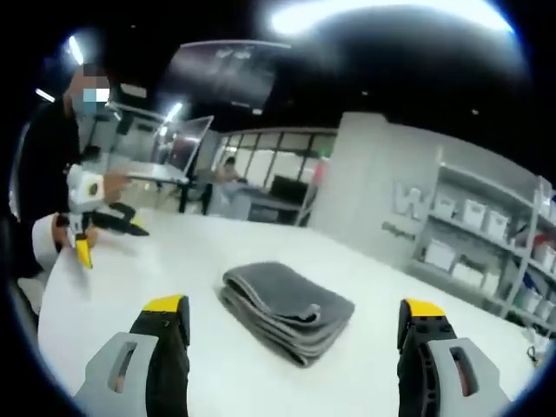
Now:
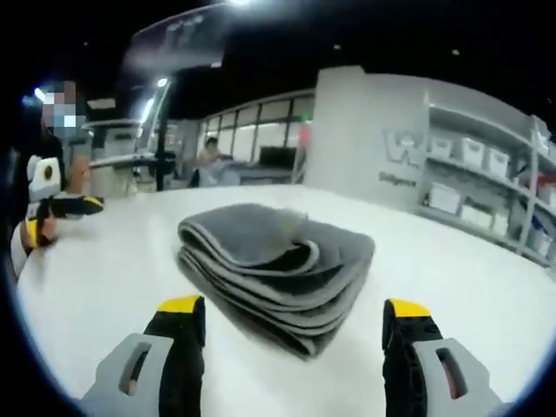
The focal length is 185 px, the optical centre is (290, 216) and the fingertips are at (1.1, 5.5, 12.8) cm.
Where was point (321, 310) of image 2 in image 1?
[314, 343]
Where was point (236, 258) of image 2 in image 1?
[271, 308]
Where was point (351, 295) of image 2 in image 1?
[333, 337]
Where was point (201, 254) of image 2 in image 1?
[243, 298]
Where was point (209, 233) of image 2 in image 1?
[251, 287]
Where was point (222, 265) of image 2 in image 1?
[260, 310]
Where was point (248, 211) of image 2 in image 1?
[275, 270]
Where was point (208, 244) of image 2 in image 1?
[250, 294]
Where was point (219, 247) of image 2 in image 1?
[258, 298]
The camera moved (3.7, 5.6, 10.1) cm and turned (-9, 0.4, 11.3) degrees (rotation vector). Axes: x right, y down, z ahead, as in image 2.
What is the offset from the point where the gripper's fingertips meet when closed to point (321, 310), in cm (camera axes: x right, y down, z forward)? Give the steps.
Match in image 1: (314, 343)
Lens distortion: too large to triangulate
Depth ~ 11.8 cm
Right of the camera ~ 2.2 cm
Down from the camera ~ 6.8 cm
Offset = (right, down, depth) - fingertips = (2.2, 6.8, 11.8) - (1.1, 5.5, 12.8) = (1.1, 1.3, -1.0) cm
If I closed now, would that point be between the fingertips? maybe
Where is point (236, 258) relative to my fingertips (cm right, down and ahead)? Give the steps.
Match in image 1: (271, 308)
Lens distortion: small
With the camera's turn undone = (271, 308) rotated by (9, -0.4, -11.3) degrees = (285, 276)
Parallax in x = 285 - 236 = 49 px
Pixels from centre = 285 - 290 = -5 px
Depth = (focal length * move right - pixels from centre * move ahead) / parallax = (185 * 3.7 - (-5) * 10.1) / 49 = (684.5 - (-50.5)) / 49 = 735 / 49 = 15.0 cm
Right of the camera ~ -4.6 cm
Down from the camera ~ 3.6 cm
Offset = (right, down, depth) - fingertips = (-4.6, 3.6, 15.0) - (1.1, 5.5, 12.8) = (-5.7, -1.9, 2.2) cm
If I closed now, would that point be between the fingertips? no
